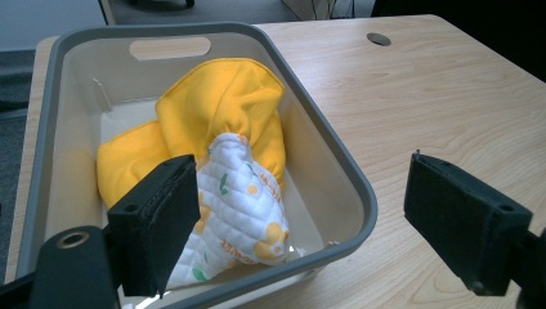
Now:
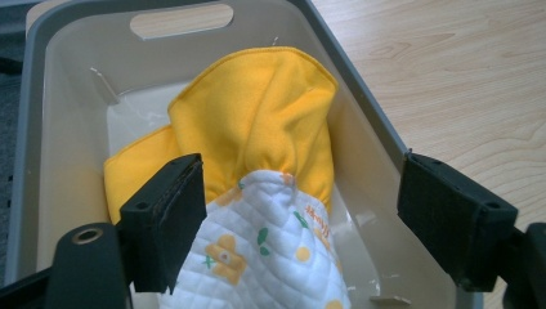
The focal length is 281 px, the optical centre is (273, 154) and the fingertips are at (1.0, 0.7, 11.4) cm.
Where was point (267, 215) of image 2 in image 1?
[227, 165]
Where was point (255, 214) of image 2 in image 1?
[219, 168]
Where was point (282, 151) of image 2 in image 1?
[239, 119]
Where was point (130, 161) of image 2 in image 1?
[121, 146]
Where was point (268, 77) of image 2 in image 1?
[232, 76]
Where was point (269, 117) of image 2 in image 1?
[231, 99]
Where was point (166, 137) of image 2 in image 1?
[152, 128]
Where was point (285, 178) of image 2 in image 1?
[241, 138]
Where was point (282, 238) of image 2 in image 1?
[237, 178]
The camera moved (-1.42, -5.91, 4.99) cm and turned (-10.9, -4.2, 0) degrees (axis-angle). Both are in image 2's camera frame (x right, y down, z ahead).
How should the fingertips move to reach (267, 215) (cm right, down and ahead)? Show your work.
Match in image 1: (227, 165)
Lens distortion: small
Without the rotation = (227, 165) rotated by (10.9, 4.2, 0) degrees = (248, 111)
Parallax in y = 111 - 215 = -104 px
Pixels from centre = 111 - 154 = -43 px
Depth = (focal length * move down - pixels from centre * move ahead) / parallax = (281 * (-5.91) - (-43) * 4.99) / (-104) = (-1660.71 - (-214.57)) / (-104) = -1446.14 / (-104) = 13.9 cm
Right of the camera = (x - centre x) * depth / focal length = (267 - 273) * 13.9 / 281 = -0.3 cm
Down from the camera = (y - centre y) * depth / focal length = (215 - 154) * 13.9 / 281 = 3.0 cm
Offset = (right, down, depth) - fingertips = (-0.3, 3.0, 13.9) - (1.0, 0.7, 11.4) = (-1.3, 2.3, 2.5) cm
Would the fingertips close on that exact spot? no
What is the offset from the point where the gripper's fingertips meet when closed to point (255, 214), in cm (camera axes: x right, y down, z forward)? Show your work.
Match in image 1: (219, 168)
Lens distortion: small
Without the rotation = (219, 168) rotated by (10.9, 4.2, 0) degrees = (240, 114)
Parallax in y = 114 - 214 = -100 px
Pixels from centre = 114 - 154 = -40 px
Depth = (focal length * move down - pixels from centre * move ahead) / parallax = (281 * (-5.91) - (-40) * 4.99) / (-100) = (-1660.71 - (-199.6)) / (-100) = -1461.11 / (-100) = 14.6 cm
Right of the camera = (x - centre x) * depth / focal length = (255 - 273) * 14.6 / 281 = -0.9 cm
Down from the camera = (y - centre y) * depth / focal length = (214 - 154) * 14.6 / 281 = 3.1 cm
Offset = (right, down, depth) - fingertips = (-0.9, 3.1, 14.6) - (1.0, 0.7, 11.4) = (-1.9, 2.4, 3.2) cm
Would the fingertips close on that exact spot? no
